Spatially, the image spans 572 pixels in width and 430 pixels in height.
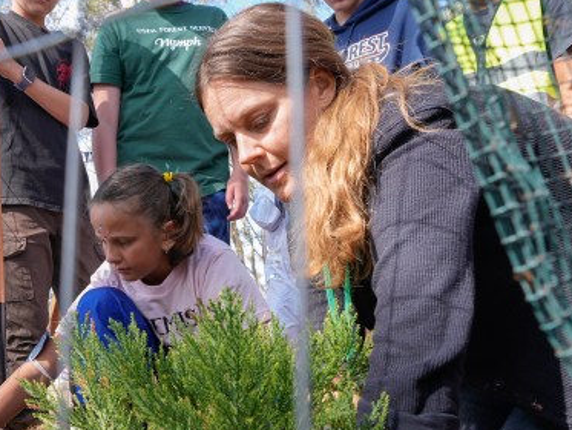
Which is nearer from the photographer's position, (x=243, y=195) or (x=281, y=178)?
(x=281, y=178)

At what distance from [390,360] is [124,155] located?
1835 millimetres

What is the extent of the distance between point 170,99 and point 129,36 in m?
0.26

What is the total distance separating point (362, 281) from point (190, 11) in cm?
168

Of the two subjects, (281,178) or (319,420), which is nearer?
(319,420)

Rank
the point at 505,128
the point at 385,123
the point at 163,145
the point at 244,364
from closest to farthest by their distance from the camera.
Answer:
the point at 505,128
the point at 244,364
the point at 385,123
the point at 163,145

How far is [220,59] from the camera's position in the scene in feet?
4.58

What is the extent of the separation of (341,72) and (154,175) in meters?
0.82

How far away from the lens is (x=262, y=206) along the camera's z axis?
2.51 m

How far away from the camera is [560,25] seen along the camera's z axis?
1.66 metres

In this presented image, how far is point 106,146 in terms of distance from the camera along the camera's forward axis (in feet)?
8.91

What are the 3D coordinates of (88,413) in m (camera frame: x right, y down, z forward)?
(-0.32, 0.33, 1.20)

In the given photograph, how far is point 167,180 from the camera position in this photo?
86.6 inches

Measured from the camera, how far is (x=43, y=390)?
126 centimetres

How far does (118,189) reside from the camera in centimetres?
207

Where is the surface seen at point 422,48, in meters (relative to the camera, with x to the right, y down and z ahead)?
(0.39, -0.49, 2.47)

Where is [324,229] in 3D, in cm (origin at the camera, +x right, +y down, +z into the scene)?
(6, 3, 130)

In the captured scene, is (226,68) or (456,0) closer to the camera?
(456,0)

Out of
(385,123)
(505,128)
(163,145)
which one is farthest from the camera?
(163,145)

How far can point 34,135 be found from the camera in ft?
9.15

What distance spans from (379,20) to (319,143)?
1414mm

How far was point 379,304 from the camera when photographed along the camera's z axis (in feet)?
3.88

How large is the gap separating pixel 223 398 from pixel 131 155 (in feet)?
5.94
